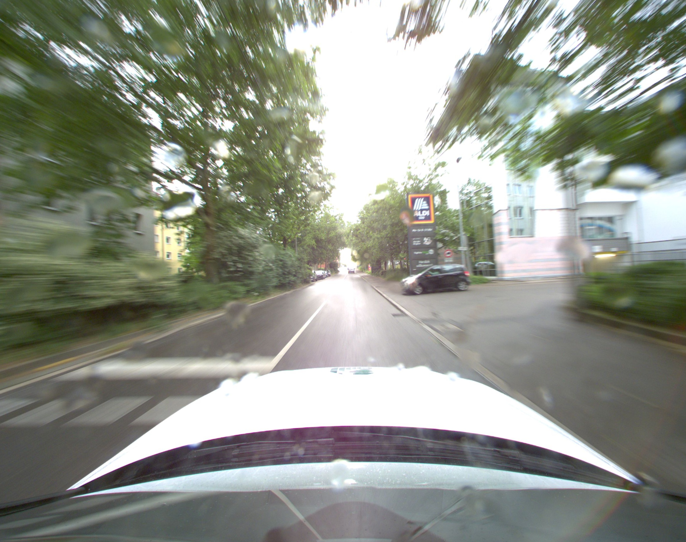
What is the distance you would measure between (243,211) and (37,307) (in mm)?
10518

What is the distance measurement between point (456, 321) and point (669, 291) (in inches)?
149

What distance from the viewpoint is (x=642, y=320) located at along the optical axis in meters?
4.92

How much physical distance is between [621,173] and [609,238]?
27.0m

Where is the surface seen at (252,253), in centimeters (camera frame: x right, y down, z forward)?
(-575, -93, 1546)

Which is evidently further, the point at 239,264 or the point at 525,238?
the point at 525,238

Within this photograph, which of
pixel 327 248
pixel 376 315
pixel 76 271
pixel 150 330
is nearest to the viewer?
pixel 76 271

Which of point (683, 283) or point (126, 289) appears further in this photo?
point (126, 289)

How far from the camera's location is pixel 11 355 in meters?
4.06

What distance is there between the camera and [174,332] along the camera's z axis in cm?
667

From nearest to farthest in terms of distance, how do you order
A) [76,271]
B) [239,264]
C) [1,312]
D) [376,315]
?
[1,312]
[76,271]
[376,315]
[239,264]

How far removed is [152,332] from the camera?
21.1 ft

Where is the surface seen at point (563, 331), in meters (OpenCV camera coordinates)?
(4.38, 1.23, 5.20)

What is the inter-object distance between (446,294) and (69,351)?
1271cm

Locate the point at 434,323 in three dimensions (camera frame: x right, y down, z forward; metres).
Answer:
(2.35, 1.43, 6.93)

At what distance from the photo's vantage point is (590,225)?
24.0 m

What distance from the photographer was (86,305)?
513 cm

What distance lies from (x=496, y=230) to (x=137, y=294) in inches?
891

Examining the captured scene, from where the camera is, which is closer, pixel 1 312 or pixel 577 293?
pixel 1 312

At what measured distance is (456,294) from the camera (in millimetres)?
12370

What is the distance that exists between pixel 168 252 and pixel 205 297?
45.7 m

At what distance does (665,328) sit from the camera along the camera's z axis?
4413mm

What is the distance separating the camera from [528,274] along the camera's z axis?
799 inches
